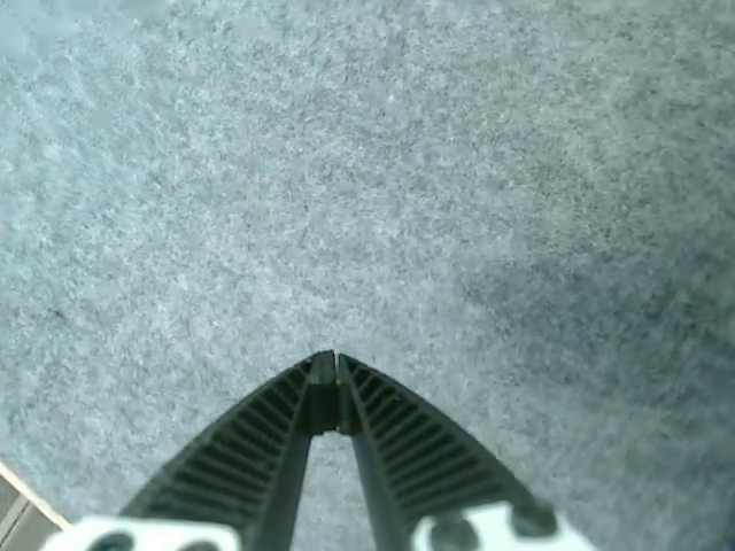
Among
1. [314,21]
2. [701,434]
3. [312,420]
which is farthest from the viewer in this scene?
[314,21]

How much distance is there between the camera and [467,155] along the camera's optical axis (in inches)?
8.65

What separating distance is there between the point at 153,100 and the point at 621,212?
214 mm

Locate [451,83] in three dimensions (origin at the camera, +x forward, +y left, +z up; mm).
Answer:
(221, -37, 82)

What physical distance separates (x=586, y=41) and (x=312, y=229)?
13.7 centimetres

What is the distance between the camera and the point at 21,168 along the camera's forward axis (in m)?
0.257

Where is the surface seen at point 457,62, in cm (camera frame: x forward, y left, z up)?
(22.0, -3.9, 9.1)

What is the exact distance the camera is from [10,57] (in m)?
0.260

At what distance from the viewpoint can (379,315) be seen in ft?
0.738

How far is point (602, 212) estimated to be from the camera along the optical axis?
0.689 ft

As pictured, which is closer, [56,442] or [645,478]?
[645,478]

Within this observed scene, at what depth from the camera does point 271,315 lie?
9.20 inches

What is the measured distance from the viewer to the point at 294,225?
233 millimetres

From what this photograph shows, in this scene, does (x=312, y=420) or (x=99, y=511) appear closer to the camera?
(x=312, y=420)

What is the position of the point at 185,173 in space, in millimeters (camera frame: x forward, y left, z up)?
(242, 84, 48)

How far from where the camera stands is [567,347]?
0.211 meters

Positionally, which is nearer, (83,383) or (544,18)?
(544,18)

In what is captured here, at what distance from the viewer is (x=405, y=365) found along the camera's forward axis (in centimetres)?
22.2

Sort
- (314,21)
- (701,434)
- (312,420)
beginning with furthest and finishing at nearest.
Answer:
(314,21)
(701,434)
(312,420)

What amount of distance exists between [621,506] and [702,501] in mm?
30

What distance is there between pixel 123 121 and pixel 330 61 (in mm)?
103

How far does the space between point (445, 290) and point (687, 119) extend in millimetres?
116

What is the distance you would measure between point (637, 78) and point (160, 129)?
0.685ft
